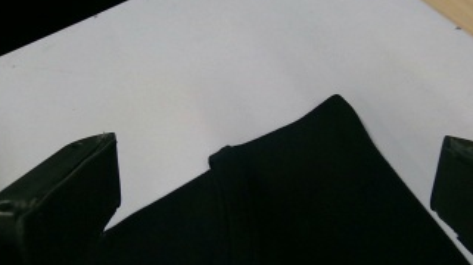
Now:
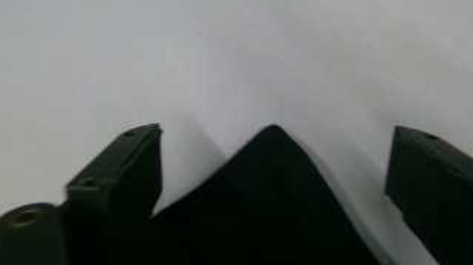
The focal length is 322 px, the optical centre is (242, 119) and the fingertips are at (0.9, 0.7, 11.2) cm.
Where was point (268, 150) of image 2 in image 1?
[330, 109]
